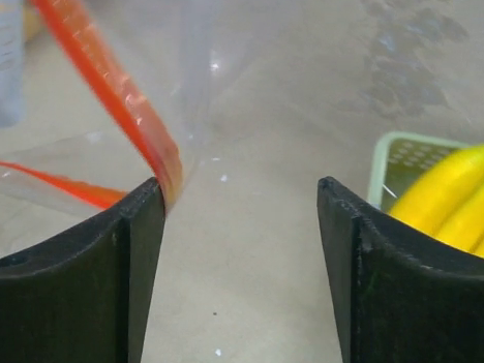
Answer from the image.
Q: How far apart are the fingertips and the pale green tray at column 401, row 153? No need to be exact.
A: around 26 centimeters
